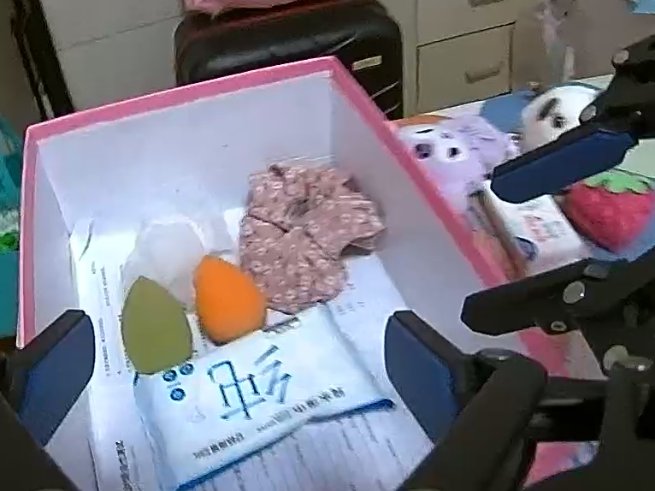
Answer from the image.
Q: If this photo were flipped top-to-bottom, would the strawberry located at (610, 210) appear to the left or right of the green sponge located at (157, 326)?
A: Right.
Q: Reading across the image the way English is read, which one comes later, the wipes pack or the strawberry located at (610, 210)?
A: The strawberry.
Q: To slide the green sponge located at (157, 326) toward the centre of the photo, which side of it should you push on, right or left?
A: Left.
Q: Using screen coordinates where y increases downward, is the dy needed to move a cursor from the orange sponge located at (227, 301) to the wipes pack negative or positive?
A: Positive.
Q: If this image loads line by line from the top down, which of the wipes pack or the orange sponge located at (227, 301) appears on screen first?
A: The orange sponge.
